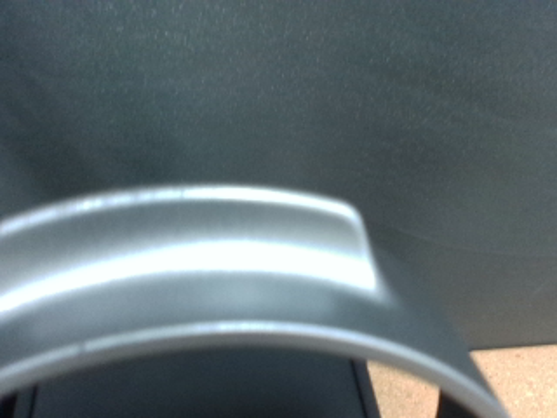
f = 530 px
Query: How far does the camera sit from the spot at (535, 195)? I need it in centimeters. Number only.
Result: 35.1
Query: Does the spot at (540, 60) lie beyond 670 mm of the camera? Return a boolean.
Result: False
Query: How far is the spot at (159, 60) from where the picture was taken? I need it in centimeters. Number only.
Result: 28.0
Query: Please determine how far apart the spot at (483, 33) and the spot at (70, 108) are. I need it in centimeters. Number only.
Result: 22.3
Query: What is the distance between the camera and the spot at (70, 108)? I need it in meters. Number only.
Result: 0.298
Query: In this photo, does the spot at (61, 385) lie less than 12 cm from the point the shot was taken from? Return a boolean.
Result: False
